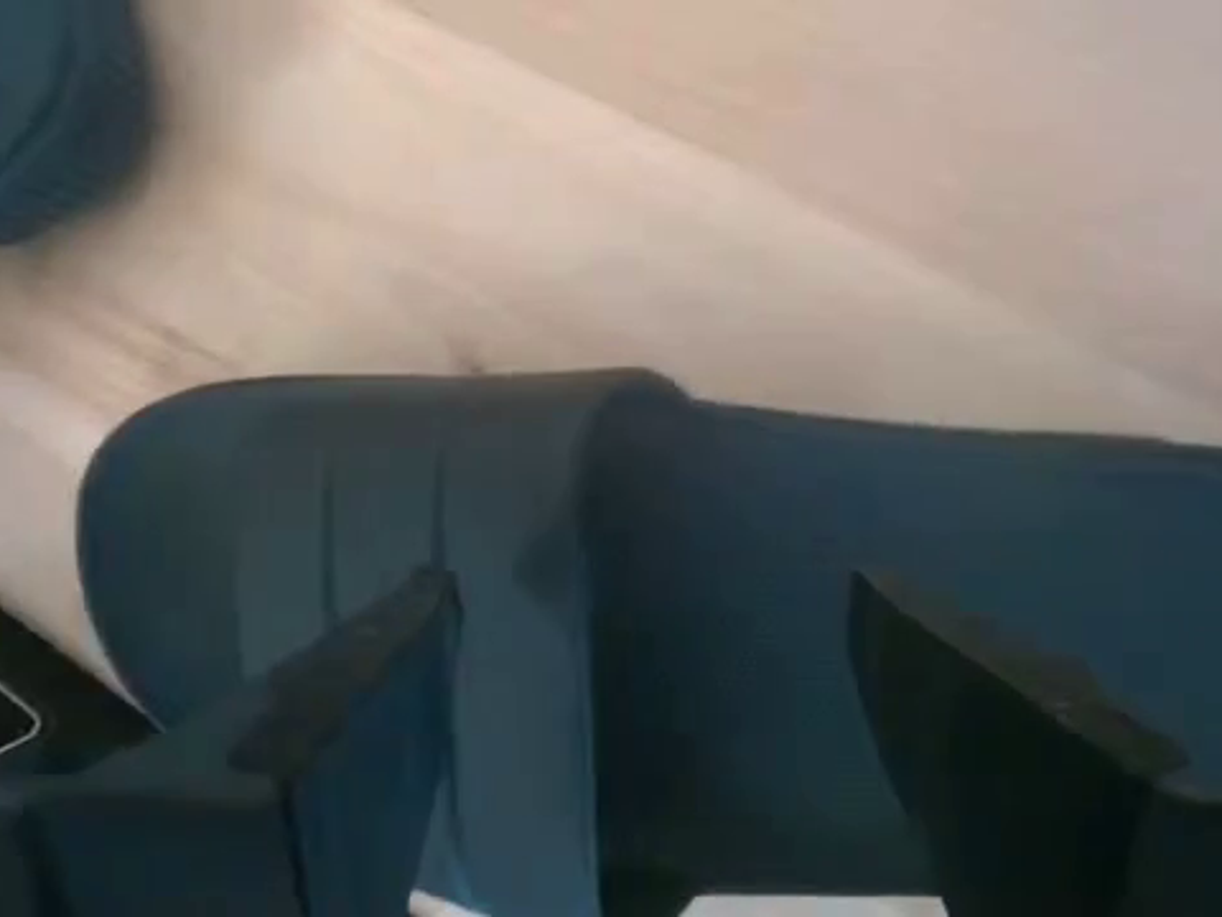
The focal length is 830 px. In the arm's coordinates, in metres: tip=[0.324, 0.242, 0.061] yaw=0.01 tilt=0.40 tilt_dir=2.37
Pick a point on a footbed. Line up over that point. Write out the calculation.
Footbed: at (1103, 538)
Spot straight below the gripper: (723, 538)
Gap right in the image ≈ 0.068 m
Gap up in the image ≈ 0.000 m
Image right, in the arm's axes = (cos(yaw), sin(yaw)) = (cos(0.01), sin(0.01)) = (1.000, 0.010)
Image up, in the arm's axes = (-sin(yaw), cos(yaw)) = (-0.010, 1.000)
Move = gap right × image right + gap up × image up = 0.068 × (1.000, 0.010) + 0.000 × (-0.010, 1.000) = (0.068, 0.001) m
Target = tip + move = (0.324, 0.242) + (0.068, 0.001) = (0.392, 0.243) m
Distance to move = √(0.068² + 0.001²) = 0.068 m
Already lined up (within 0.02 m)? 0.068 ≥ 0.02, so no
